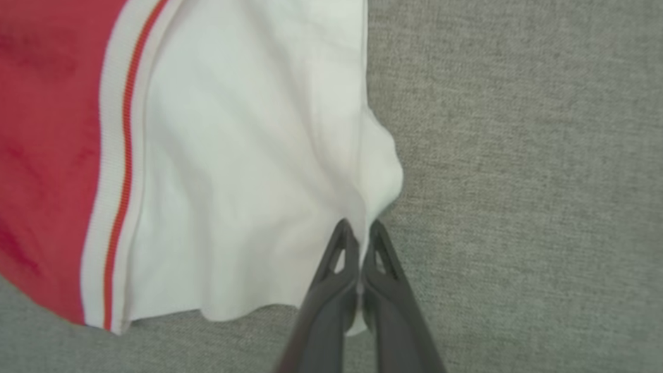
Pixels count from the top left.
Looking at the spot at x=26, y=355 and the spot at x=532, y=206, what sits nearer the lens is the spot at x=532, y=206.
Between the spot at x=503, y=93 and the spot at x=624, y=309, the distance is 8.2 cm.
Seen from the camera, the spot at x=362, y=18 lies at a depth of 11.6 cm.
